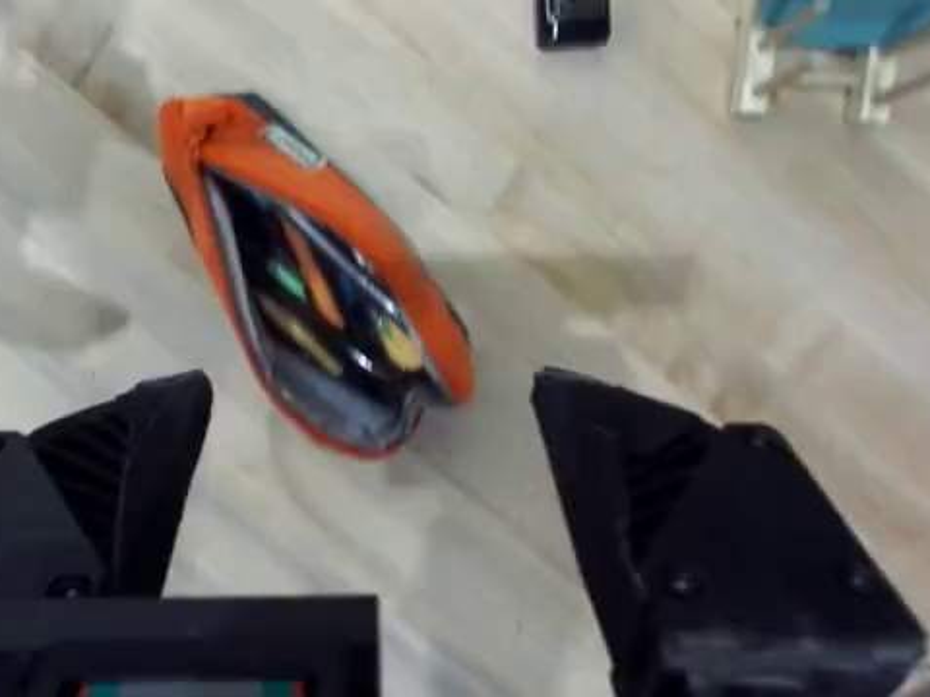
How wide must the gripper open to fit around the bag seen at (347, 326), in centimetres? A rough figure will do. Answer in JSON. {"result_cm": 10}
